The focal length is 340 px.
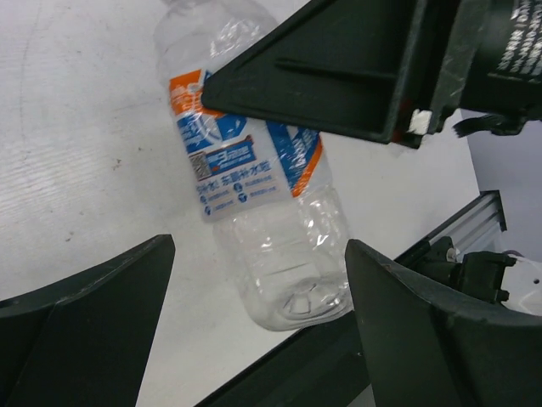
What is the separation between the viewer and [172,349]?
34.3 cm

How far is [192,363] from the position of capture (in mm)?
353

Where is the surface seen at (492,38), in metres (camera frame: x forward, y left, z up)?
(0.127, -0.085, 0.063)

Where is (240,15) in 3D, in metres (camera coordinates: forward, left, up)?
(0.146, 0.013, 0.082)

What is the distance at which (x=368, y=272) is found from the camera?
11.5 cm

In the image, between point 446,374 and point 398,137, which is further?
point 398,137

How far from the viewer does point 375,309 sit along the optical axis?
4.24 inches

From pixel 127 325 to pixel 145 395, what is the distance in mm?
282

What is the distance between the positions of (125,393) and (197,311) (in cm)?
26.4

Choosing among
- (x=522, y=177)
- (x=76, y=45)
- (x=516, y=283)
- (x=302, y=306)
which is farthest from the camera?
(x=522, y=177)

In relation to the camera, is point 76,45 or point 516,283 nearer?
point 76,45

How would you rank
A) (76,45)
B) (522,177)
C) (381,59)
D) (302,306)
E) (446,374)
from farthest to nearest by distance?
(522,177), (76,45), (302,306), (381,59), (446,374)

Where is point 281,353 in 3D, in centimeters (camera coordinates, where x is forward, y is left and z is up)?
(41.2, -1.3, -18.7)

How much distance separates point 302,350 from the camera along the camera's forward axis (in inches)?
16.85

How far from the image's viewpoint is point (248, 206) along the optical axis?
14.9cm

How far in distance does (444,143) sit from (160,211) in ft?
1.74

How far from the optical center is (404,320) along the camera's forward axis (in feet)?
0.28

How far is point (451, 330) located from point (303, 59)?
0.11m

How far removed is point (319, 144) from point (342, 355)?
0.40m

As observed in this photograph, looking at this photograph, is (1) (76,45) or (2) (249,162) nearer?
(2) (249,162)

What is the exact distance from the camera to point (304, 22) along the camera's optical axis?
0.13 m

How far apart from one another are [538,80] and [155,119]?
31.0 cm

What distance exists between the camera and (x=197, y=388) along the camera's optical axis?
355 millimetres
